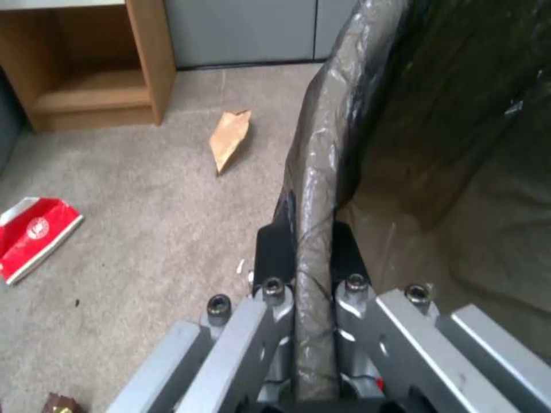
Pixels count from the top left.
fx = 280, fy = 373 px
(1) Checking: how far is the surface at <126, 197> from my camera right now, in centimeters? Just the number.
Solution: 75.2
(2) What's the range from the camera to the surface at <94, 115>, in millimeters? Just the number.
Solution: 930
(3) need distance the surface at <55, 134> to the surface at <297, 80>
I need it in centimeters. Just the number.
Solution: 86.1
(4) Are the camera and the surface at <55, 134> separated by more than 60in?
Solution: no
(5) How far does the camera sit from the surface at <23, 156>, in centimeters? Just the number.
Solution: 84.3
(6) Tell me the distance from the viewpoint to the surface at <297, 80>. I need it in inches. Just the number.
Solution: 44.1
